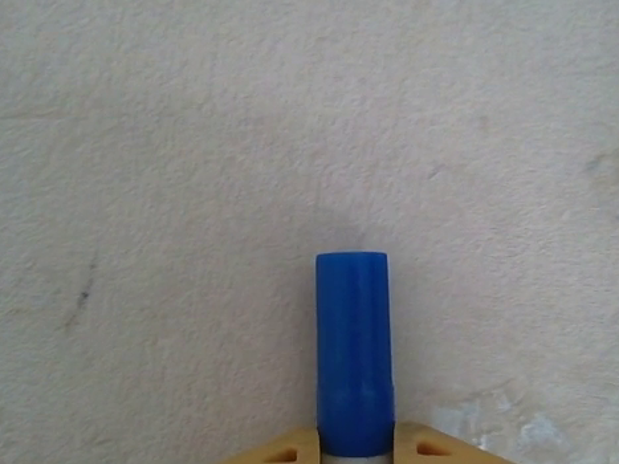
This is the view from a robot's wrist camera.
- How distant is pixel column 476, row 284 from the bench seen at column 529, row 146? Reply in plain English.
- approx 0.030 metres
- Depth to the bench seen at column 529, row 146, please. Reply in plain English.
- 0.101 metres or so.
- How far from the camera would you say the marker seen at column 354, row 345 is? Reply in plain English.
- Roughly 0.083 metres.
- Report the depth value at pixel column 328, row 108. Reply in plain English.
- That's 0.101 metres.
